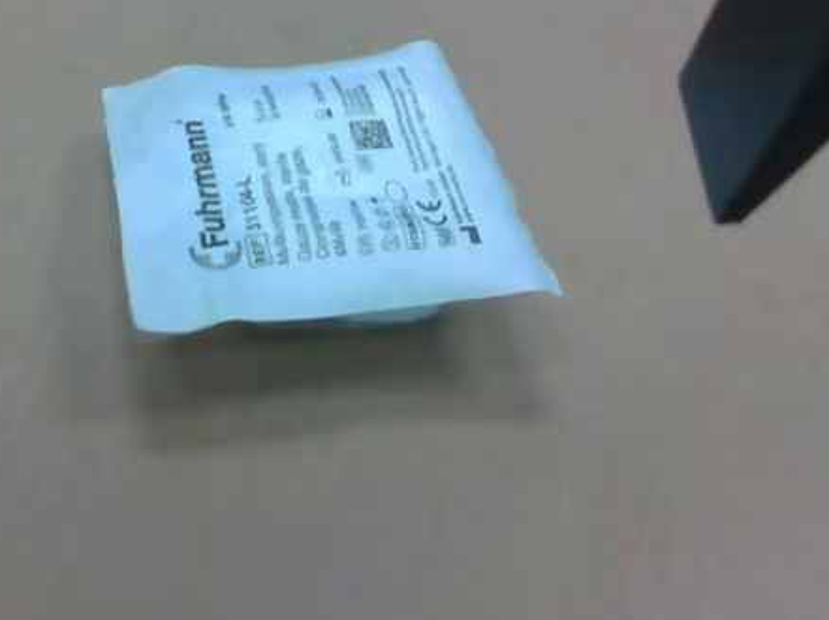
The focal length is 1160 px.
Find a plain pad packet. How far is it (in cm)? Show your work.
Position in the image: (337, 190)
Edges: (118, 211), (500, 172)
Span in the image = sqrt((500 - 118)^2 + (211 - 172)^2) = 384 px
Real span: about 8.1 cm
Depth = focal length * real span / span in the image = 1160 * 8.1 / 384 = 24.5 cm
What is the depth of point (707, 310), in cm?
26.7
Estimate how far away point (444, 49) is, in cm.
30.4
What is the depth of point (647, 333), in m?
0.261
